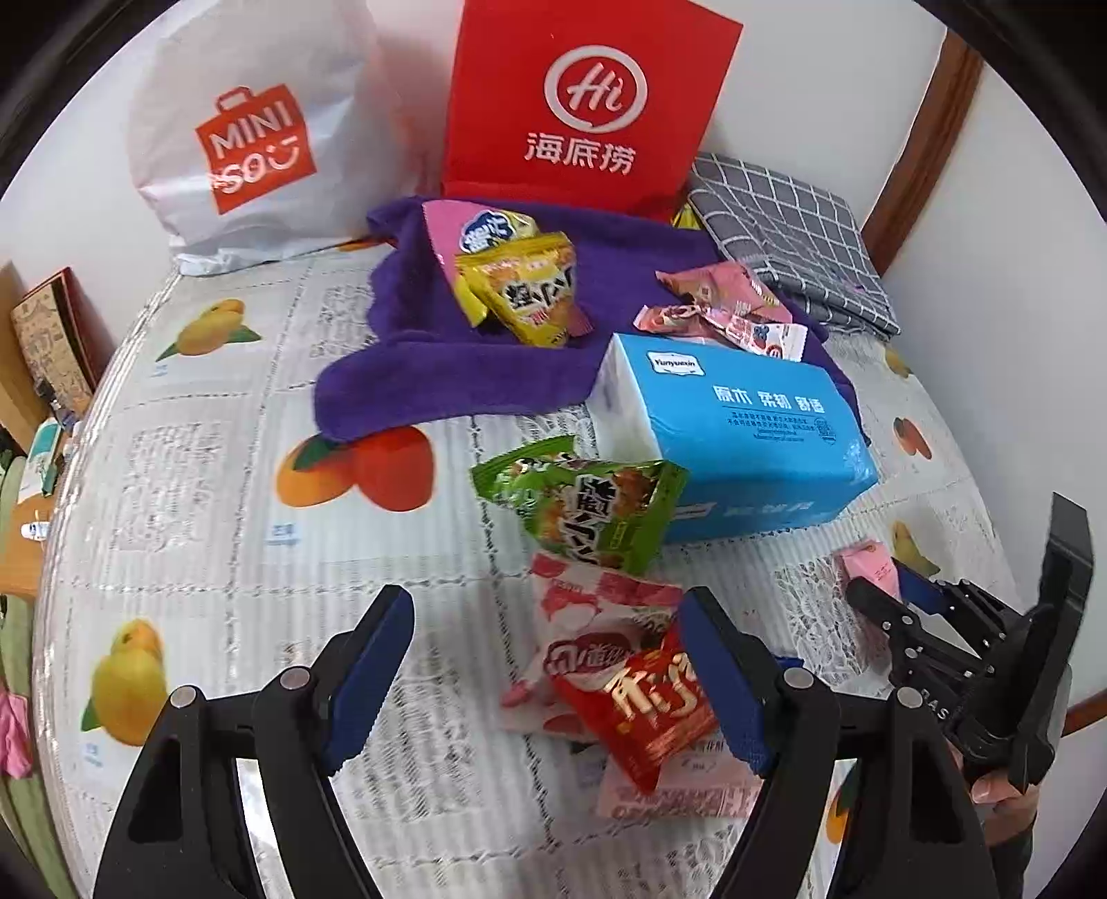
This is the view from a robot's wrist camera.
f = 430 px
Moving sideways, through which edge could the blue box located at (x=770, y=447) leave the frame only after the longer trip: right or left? Left.
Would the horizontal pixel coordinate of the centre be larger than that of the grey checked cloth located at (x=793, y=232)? No.
